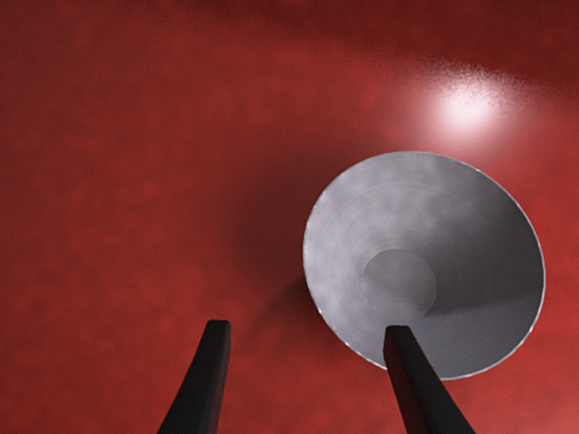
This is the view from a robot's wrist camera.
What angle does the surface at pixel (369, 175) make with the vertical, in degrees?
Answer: 23°
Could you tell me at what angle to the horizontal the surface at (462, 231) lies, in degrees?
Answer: 51°
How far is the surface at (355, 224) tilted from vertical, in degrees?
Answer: 39°
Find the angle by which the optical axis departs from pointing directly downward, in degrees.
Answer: 24°
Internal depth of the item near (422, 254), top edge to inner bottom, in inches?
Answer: 3.4 in
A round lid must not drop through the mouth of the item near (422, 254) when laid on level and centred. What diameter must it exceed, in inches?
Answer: 7.3 in
